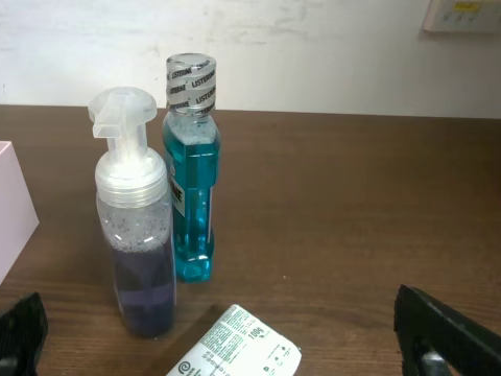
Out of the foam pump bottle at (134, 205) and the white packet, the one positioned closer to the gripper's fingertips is the foam pump bottle.
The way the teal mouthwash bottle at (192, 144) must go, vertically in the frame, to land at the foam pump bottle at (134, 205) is down.
